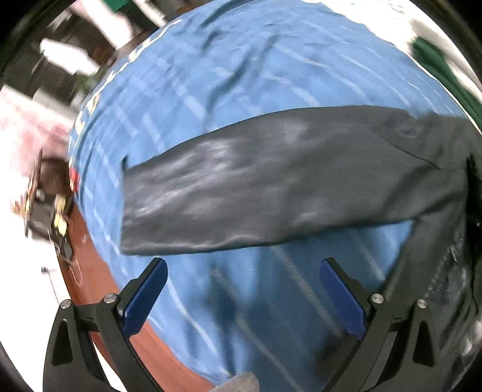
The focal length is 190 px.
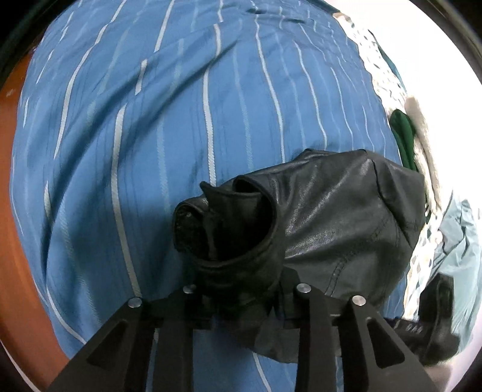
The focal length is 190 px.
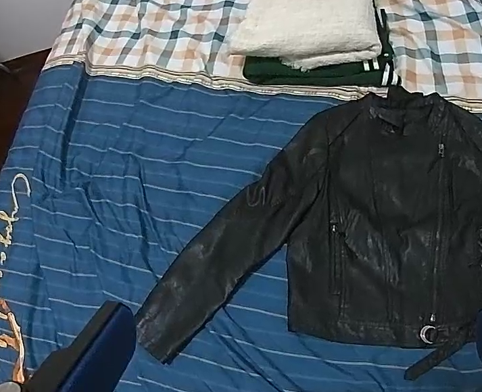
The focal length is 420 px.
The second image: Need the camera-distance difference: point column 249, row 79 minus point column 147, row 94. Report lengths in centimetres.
4.5 centimetres
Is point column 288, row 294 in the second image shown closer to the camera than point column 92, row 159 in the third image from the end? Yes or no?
Yes
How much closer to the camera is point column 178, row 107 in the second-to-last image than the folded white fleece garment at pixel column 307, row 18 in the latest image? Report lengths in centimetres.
76.1 centimetres
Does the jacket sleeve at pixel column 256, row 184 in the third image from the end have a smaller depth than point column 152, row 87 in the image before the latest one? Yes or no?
No
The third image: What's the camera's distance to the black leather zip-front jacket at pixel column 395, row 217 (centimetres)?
76.2 centimetres
